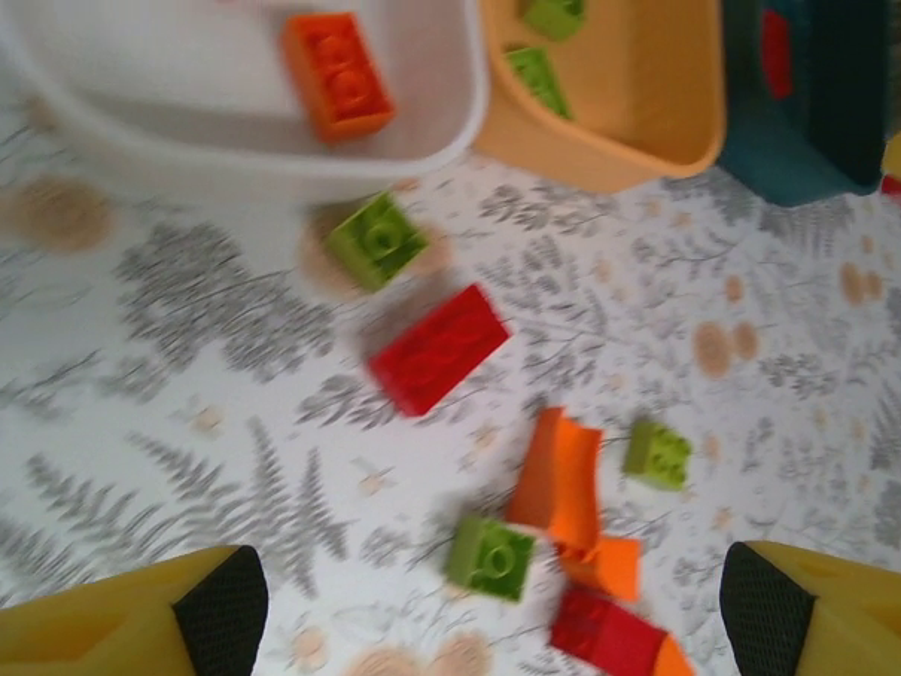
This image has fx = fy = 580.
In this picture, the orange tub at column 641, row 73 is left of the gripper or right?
Right.
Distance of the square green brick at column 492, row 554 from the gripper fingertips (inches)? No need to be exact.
7 inches.
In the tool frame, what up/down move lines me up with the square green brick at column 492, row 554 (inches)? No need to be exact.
Down: 5 inches.
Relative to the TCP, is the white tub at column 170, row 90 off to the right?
No.
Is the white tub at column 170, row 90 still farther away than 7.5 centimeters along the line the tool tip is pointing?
Yes.
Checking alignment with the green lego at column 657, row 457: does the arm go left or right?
Right.
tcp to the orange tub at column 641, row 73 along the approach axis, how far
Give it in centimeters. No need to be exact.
34 centimeters.
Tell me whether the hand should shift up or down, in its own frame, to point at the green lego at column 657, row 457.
Down.
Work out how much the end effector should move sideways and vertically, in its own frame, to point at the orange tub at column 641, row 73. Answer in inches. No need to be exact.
Right: 4 inches / up: 3 inches.
